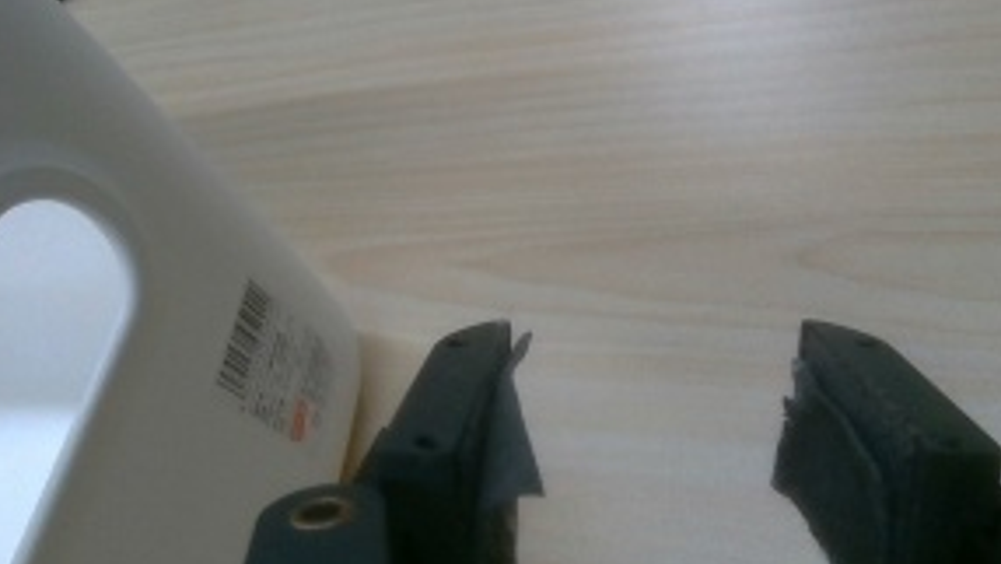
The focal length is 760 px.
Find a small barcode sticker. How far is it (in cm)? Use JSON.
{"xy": [274, 373], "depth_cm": 16.6}
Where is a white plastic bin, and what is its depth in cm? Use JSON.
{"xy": [8, 506], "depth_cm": 21.6}
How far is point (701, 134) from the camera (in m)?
0.223
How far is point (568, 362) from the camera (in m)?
0.198
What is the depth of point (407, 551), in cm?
7.2
